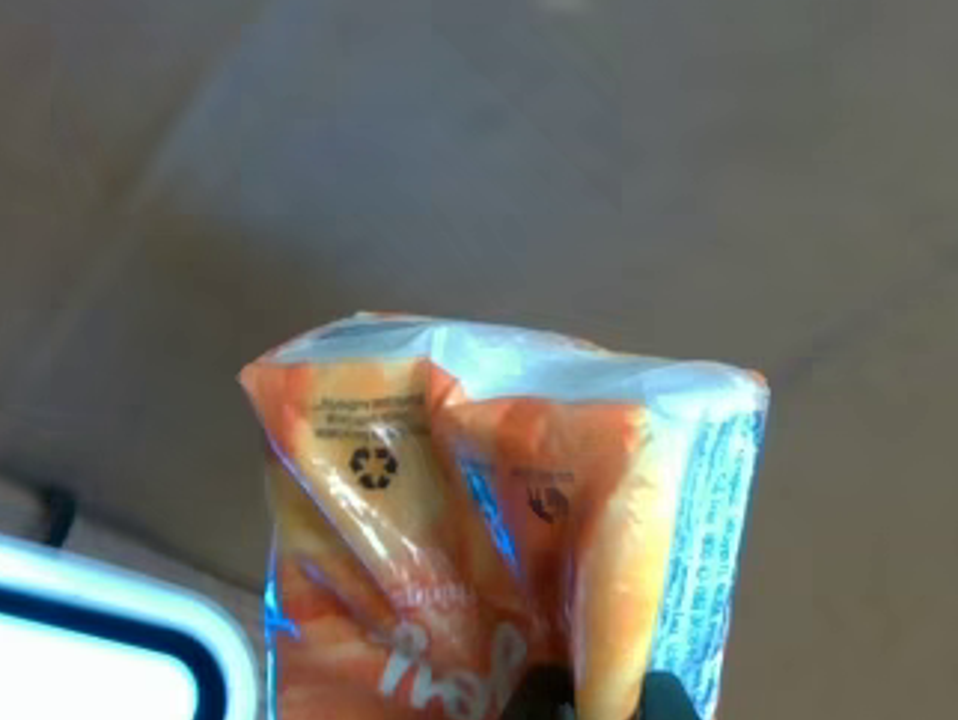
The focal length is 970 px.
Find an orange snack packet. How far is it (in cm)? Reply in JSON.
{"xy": [513, 468], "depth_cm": 9.2}
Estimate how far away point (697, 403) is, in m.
0.092
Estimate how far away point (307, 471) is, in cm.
10.0
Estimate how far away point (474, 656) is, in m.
0.098
